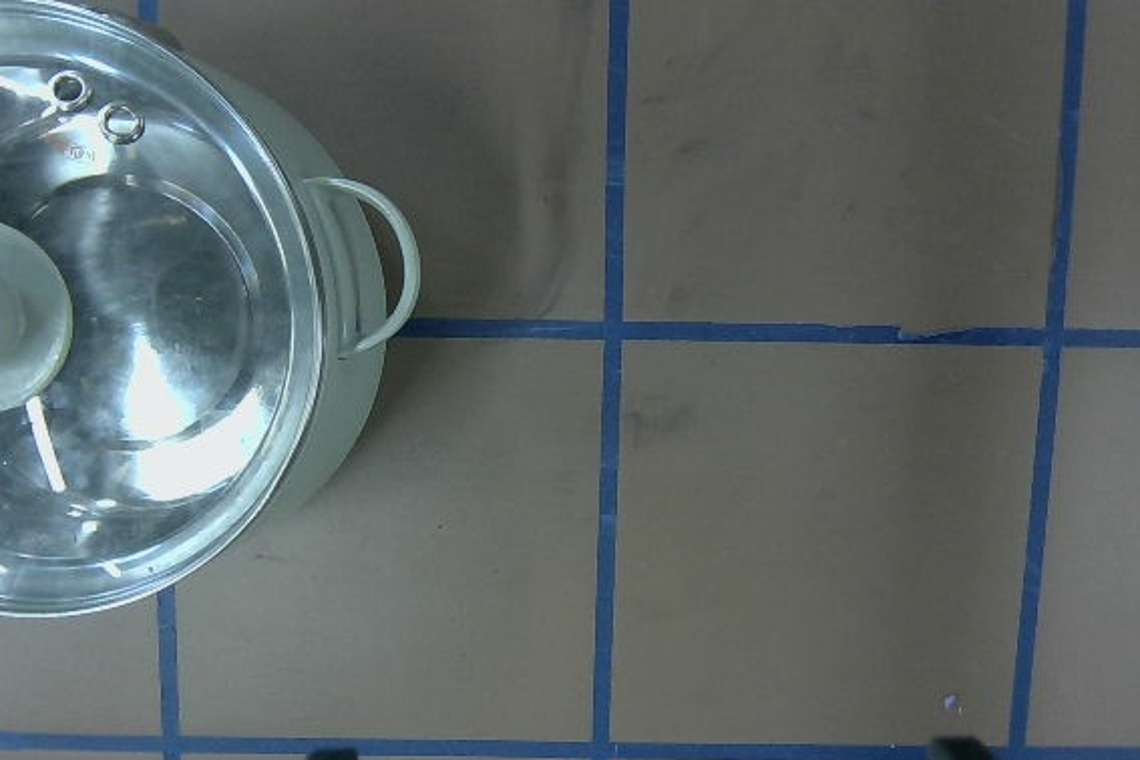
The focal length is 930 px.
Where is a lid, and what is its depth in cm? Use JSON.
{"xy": [119, 318], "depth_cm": 42.1}
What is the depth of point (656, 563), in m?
0.516
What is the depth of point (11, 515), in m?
0.404
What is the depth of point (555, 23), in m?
0.478
